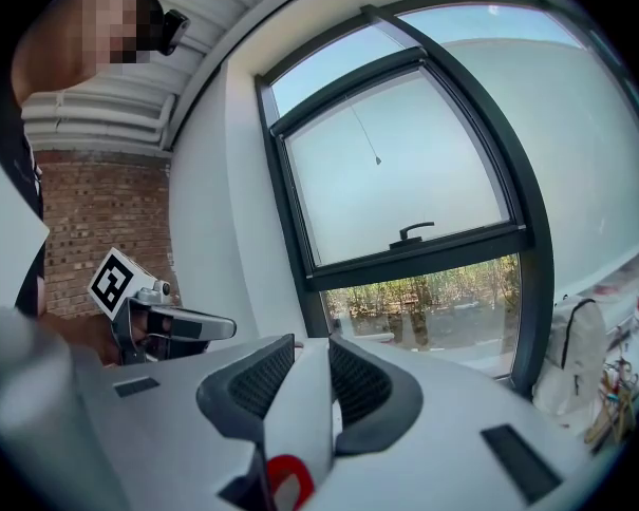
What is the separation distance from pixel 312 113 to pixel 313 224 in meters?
0.55

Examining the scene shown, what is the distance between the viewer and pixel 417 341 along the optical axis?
61.0 cm

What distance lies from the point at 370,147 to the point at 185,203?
3.551ft

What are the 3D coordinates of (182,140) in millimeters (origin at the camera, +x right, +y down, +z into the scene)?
(-1172, -997, 926)

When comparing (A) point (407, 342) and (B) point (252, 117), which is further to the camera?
(B) point (252, 117)

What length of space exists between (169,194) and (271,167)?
1177mm

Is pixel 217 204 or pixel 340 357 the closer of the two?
pixel 340 357

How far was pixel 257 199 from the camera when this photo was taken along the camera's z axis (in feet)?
2.06

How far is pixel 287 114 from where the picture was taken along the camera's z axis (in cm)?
65.6

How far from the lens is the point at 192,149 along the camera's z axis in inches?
29.18

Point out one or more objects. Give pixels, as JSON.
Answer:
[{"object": "squeegee handle", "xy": [312, 408]}]

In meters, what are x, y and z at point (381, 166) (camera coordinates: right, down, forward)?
(0.257, -0.365, 0.585)

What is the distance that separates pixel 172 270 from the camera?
1054 millimetres

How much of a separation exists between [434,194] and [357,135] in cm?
41.9

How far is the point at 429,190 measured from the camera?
509 mm

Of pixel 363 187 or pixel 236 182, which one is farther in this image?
pixel 363 187

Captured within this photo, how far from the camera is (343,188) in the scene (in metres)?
0.67

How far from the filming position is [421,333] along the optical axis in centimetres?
59.9
